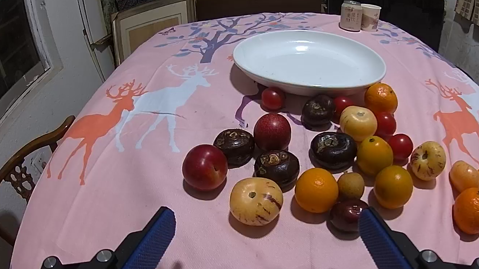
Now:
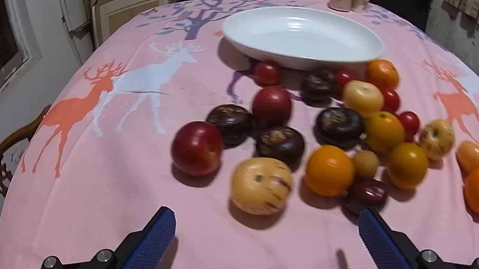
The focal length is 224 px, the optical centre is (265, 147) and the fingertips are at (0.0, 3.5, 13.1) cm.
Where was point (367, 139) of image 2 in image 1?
[358, 161]
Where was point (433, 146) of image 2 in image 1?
[423, 168]
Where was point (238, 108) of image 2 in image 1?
[243, 133]
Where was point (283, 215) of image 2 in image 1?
[273, 227]
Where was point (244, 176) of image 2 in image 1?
[240, 192]
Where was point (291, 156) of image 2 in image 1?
[285, 176]
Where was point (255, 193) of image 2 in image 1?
[248, 207]
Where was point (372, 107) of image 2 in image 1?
[364, 131]
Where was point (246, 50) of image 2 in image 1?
[254, 77]
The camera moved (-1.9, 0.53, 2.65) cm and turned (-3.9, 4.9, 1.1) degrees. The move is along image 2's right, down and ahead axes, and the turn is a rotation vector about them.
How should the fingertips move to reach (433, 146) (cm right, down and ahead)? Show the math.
In image 1: (423, 168)
Lens distortion: too large to triangulate
Depth ≈ 16.7 cm
Right of the camera ≈ 15.9 cm
Down from the camera ≈ -0.1 cm
From the fingertips = (right, down, depth) - fingertips = (15.9, -0.1, 16.7) - (0.0, 3.5, 13.1) = (15.9, -3.6, 3.6) cm
If I closed now, would that point be between the fingertips? no
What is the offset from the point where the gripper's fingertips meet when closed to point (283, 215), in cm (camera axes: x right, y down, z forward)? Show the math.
In image 1: (273, 227)
Lens distortion: small
Corrected for the turn = (273, 227) rotated by (3.9, -4.9, -1.1) degrees = (255, 210)
Shift in x = 255 - 283 = -28 px
Pixels from centre = 255 - 265 = -10 px
Depth = (focal length * move right - pixels from centre * move ahead) / shift = (224 * (-1.9) - (-10) * 2.65) / (-28) = (-425.6 - (-26.5)) / (-28) = -399.1 / (-28) = 14.3 cm
Right of the camera ≈ 1.2 cm
Down from the camera ≈ 4.6 cm
From the fingertips = (right, down, depth) - fingertips = (1.2, 4.6, 14.3) - (0.0, 3.5, 13.1) = (1.2, 1.1, 1.2) cm
If I closed now, would that point be between the fingertips? maybe
